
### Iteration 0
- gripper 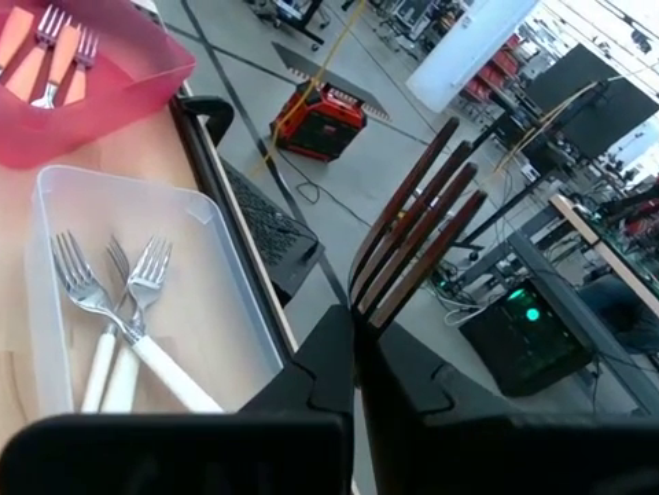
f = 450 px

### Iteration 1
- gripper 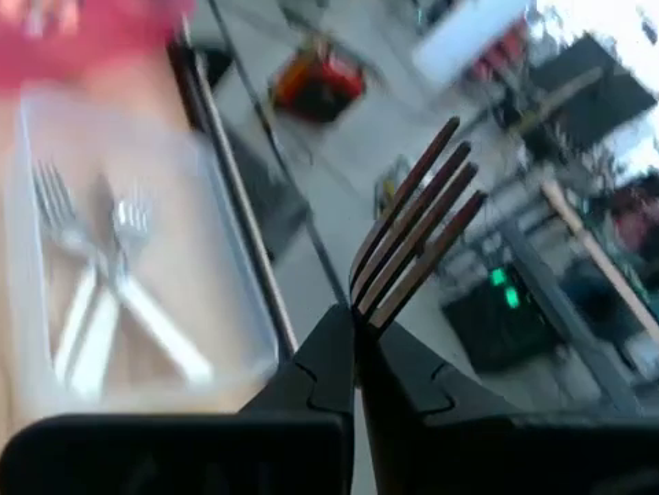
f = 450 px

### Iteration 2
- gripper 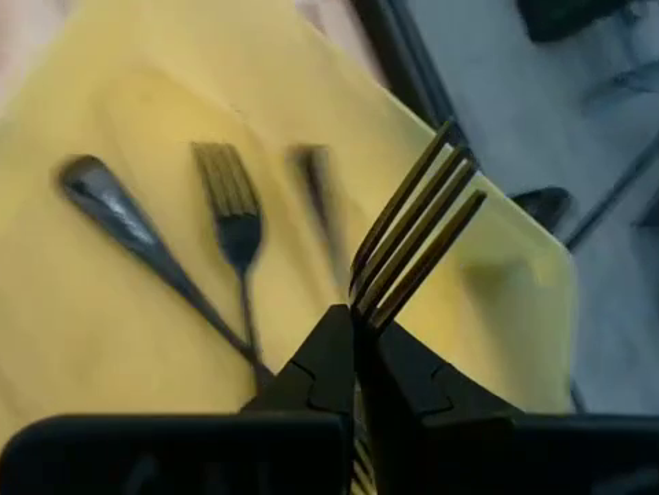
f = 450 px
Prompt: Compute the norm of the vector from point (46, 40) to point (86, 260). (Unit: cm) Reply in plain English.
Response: Measured in 3D, the distance from point (46, 40) to point (86, 260) is 9cm.

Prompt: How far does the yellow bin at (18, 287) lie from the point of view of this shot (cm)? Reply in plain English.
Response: Seen from the camera, the yellow bin at (18, 287) lies at a depth of 15cm.

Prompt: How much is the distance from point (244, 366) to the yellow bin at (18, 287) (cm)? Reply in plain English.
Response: The Euclidean distance from point (244, 366) to the yellow bin at (18, 287) measures 9cm.

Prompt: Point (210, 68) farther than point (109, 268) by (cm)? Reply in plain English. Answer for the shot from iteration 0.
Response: The difference in camera distance, point (210, 68) minus point (109, 268), is 243cm.

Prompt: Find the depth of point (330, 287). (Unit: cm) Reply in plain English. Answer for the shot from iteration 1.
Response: The distance from the camera to point (330, 287) is 199cm.

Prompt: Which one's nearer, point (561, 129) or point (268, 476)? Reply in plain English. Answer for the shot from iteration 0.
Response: Measured from the camera, the closer of point (561, 129) and point (268, 476) is point (268, 476).

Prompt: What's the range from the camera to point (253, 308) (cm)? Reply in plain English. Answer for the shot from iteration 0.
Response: The z-distance from the camera to point (253, 308) is 30cm.

